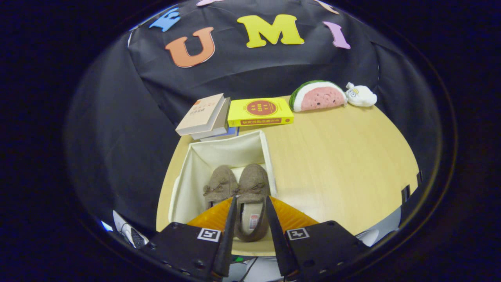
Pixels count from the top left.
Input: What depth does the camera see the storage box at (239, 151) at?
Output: 30.7 centimetres.
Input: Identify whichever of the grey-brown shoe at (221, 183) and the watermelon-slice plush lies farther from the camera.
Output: The watermelon-slice plush.
